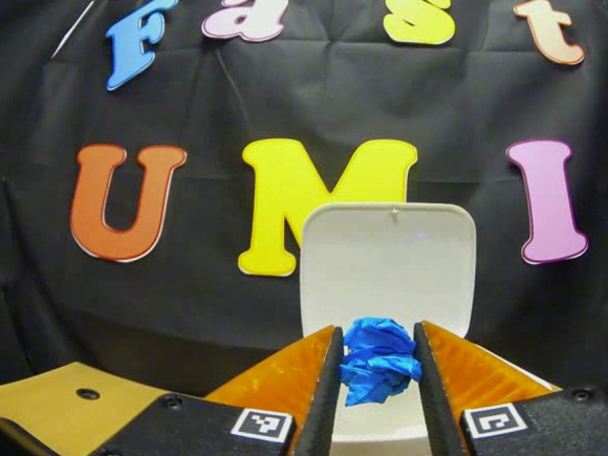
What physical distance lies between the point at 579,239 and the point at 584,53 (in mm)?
567

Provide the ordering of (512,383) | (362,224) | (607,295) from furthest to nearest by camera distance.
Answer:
(607,295), (362,224), (512,383)

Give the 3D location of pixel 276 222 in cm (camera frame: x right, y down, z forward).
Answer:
(-5.0, -0.9, 59.2)

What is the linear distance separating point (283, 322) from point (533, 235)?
0.51m

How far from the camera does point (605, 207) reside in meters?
0.49

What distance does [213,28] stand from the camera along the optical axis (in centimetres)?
65.1

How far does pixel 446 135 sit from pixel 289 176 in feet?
1.06

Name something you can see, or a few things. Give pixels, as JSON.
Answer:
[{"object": "open bin", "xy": [384, 451]}, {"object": "crumpled blue paper", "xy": [377, 359]}]

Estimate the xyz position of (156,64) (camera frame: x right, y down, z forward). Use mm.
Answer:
(-370, -404, 645)

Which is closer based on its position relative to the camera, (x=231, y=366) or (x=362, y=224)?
(x=362, y=224)

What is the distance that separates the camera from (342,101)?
627 millimetres

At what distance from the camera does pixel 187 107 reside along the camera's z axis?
25.07 inches

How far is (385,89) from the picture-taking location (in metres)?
0.63

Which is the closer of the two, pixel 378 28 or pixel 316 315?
pixel 316 315

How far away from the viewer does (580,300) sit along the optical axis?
50.6 cm

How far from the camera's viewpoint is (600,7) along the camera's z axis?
0.48 meters

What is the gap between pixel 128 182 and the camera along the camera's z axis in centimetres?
61.5

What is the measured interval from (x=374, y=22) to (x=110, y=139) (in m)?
0.68
